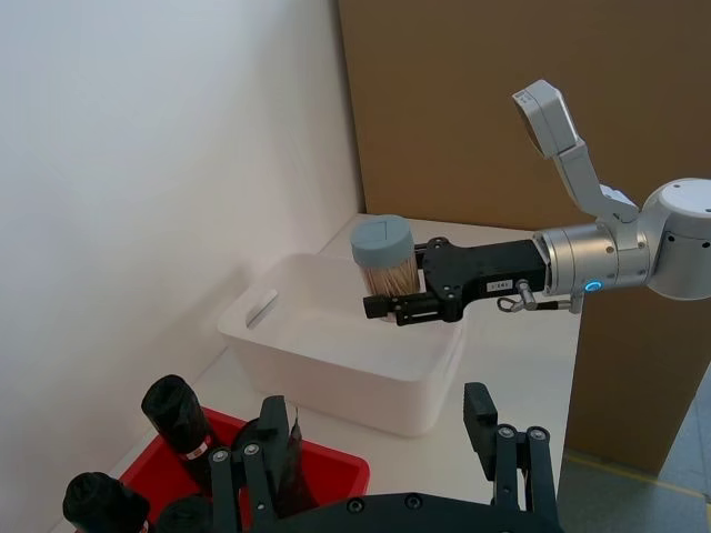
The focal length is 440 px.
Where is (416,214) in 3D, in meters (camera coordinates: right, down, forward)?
(0.128, -0.099, 0.958)

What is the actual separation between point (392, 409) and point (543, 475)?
35.3cm

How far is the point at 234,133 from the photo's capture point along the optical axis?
2.132 ft

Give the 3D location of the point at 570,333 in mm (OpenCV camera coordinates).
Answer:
(303, 105, 620)

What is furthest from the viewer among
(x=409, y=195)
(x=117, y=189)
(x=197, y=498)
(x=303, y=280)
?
(x=409, y=195)

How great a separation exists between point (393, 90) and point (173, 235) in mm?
495

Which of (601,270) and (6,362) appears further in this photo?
(6,362)

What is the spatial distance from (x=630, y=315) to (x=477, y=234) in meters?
0.351

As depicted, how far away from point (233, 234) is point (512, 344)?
0.447 metres

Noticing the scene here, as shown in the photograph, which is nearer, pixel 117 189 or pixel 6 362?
pixel 6 362

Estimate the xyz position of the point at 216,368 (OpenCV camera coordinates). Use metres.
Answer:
(-0.218, 0.166, 0.672)

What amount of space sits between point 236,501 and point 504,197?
31.46 inches

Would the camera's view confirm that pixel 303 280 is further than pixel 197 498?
Yes

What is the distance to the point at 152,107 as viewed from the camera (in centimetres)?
52.4

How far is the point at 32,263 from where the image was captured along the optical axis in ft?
1.421

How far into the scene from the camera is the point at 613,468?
1.113 metres

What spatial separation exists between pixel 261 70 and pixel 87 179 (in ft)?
1.076

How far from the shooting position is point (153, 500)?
46.6cm

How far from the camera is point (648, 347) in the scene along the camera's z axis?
0.896m

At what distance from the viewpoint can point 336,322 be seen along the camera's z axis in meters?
0.704

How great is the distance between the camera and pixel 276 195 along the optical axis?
0.757 metres

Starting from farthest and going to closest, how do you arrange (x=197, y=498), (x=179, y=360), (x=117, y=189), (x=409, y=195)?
1. (x=409, y=195)
2. (x=179, y=360)
3. (x=117, y=189)
4. (x=197, y=498)

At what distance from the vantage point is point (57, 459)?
481 millimetres
